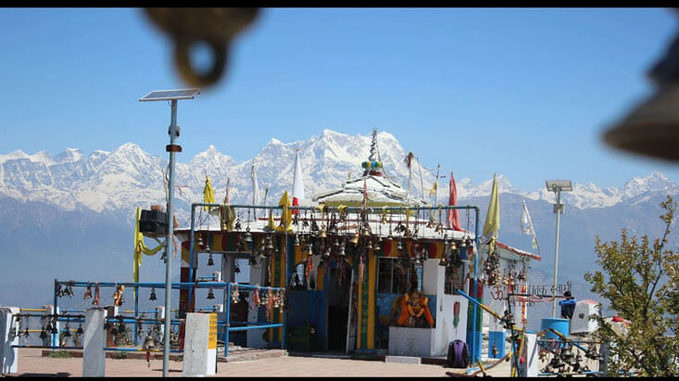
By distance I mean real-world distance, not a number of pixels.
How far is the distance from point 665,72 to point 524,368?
13.2 m

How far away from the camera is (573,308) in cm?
2333

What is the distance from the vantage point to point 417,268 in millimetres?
21812

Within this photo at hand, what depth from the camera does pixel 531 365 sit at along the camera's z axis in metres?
14.8

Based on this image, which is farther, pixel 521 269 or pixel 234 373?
pixel 521 269

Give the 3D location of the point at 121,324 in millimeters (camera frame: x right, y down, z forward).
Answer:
(-4049, 2498, 16500)

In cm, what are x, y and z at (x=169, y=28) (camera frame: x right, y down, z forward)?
(-43, -41, 222)

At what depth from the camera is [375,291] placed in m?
21.4

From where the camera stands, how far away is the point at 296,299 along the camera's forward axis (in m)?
22.3

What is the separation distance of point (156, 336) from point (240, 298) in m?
4.05

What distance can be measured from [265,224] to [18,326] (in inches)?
313

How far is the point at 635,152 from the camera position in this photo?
2084 millimetres

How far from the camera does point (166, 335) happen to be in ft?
43.9

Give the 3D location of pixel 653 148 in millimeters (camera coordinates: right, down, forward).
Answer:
(736, -98, 2080)

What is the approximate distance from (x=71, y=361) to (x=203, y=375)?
4632mm

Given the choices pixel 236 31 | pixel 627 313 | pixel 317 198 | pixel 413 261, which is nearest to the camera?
pixel 236 31

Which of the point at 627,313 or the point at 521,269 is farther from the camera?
the point at 521,269

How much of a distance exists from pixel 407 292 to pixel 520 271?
8.29m

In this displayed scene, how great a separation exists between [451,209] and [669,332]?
6704 mm

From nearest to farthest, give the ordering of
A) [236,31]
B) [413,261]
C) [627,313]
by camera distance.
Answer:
[236,31] → [627,313] → [413,261]

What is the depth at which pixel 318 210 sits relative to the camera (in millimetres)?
22328

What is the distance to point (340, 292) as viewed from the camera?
23.2 metres

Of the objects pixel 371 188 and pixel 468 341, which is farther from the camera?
pixel 371 188
